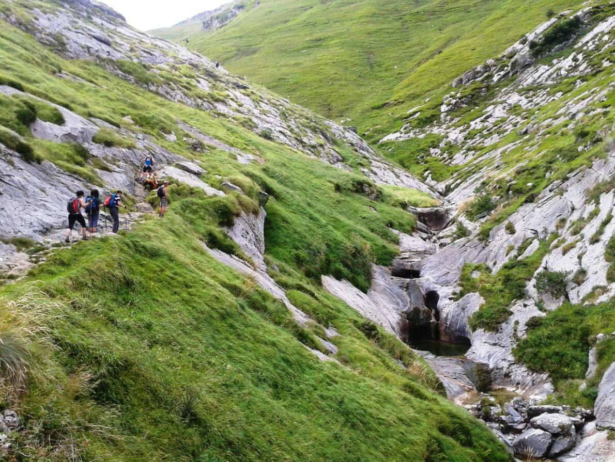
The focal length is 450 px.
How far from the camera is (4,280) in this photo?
45.8ft

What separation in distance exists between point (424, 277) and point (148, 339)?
1458 inches

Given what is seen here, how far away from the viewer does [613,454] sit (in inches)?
811

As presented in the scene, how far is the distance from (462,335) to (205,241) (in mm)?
25038

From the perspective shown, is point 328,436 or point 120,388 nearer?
point 120,388

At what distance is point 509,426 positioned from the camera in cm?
2416

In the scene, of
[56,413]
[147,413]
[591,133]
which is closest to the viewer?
[56,413]

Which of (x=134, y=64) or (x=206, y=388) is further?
(x=134, y=64)

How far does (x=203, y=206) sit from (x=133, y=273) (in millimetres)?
12644

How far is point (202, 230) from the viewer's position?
26.1 metres

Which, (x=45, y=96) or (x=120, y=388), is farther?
(x=45, y=96)

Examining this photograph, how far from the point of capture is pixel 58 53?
54.2 m

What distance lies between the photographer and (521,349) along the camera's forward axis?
1275 inches

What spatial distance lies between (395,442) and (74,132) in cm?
2622

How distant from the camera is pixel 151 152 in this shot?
1356 inches

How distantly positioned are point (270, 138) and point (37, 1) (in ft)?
127

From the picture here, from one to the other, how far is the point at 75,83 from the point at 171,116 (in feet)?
31.1

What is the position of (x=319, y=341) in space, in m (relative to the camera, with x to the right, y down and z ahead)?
(0.61, 5.54, 22.47)

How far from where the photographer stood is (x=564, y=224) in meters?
38.4

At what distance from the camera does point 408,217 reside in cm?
5981

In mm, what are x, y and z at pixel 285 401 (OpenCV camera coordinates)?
(-750, 5841, 15312)

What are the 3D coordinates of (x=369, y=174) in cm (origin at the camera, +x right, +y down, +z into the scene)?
(1082, -979, 7794)

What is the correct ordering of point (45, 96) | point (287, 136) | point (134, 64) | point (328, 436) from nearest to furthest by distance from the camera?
point (328, 436) → point (45, 96) → point (134, 64) → point (287, 136)
